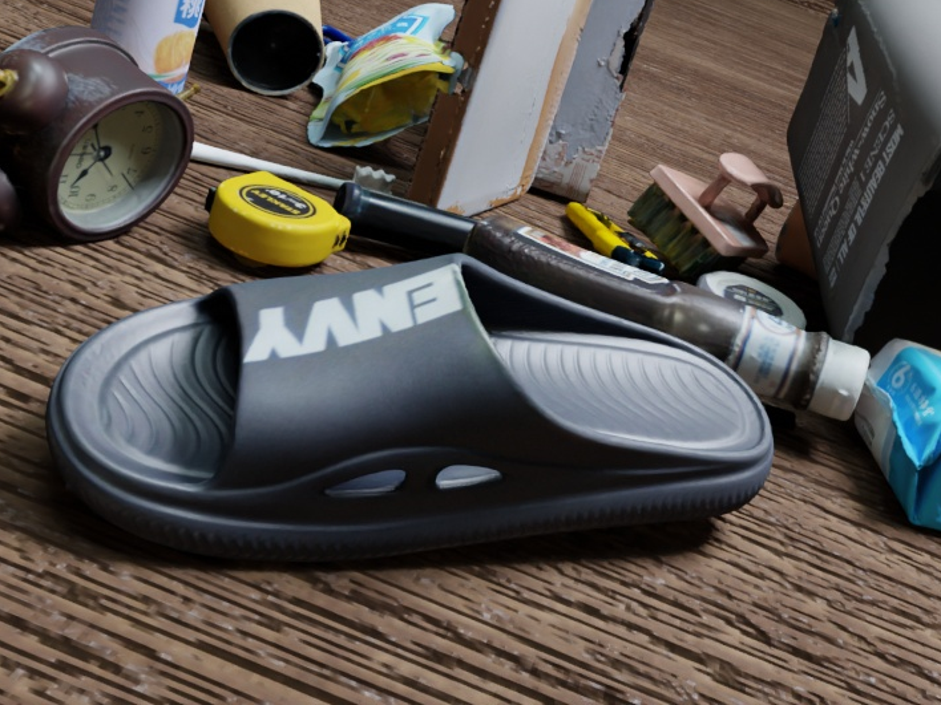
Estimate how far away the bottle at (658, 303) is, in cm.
58.4
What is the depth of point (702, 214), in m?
0.70
